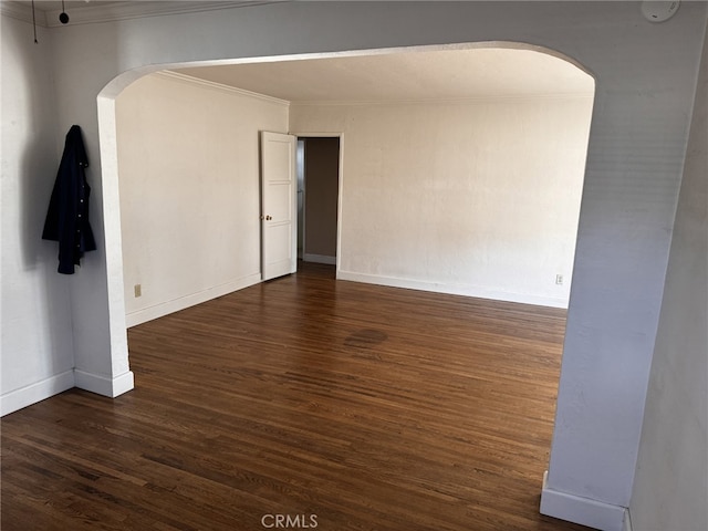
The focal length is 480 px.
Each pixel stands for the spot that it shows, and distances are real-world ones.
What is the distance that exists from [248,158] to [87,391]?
11.6 ft

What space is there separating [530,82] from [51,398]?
15.8 feet

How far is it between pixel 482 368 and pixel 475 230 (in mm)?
2538

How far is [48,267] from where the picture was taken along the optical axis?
3123mm

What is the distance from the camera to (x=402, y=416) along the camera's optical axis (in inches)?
121

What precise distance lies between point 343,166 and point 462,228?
6.01 ft

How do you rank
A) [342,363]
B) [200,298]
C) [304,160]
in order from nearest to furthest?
1. [342,363]
2. [200,298]
3. [304,160]

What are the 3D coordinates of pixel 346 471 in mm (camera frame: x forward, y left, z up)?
(2508, 38, -1076)

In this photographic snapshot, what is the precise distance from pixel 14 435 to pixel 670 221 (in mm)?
3486

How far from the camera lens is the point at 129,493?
7.54ft

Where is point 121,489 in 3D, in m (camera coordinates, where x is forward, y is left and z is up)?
(2.33, 1.13, -1.08)

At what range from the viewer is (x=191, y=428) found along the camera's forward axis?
2.88 metres

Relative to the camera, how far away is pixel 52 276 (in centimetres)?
316

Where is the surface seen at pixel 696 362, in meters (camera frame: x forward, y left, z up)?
(1.41, -1.01, -0.28)

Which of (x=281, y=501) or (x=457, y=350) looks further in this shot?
(x=457, y=350)

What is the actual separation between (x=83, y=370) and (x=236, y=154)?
3.24 m

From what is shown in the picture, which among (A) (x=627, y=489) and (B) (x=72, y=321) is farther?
(B) (x=72, y=321)

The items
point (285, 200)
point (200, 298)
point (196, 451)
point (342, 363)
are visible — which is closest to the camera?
point (196, 451)

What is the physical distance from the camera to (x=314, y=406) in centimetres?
318

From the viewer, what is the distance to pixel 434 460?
8.60ft

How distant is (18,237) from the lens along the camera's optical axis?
9.59ft

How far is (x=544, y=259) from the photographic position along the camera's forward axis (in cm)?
571

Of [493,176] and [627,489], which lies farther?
[493,176]
